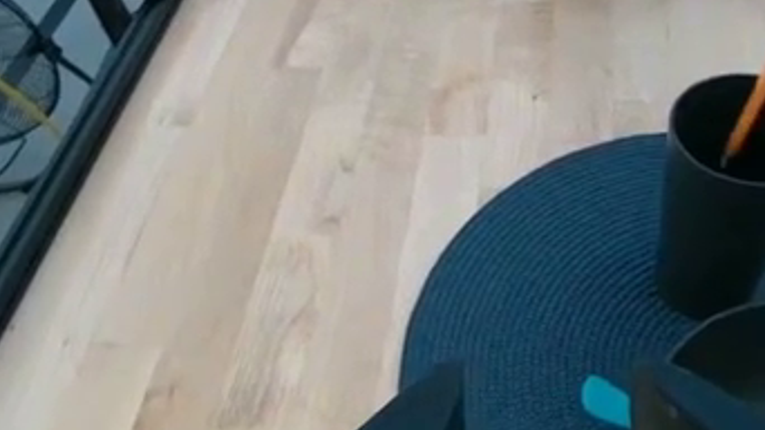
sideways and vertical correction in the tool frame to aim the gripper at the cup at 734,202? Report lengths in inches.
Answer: 4.3 inches to the right, 1.4 inches down
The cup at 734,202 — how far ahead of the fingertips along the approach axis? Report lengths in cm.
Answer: 22.8 centimetres
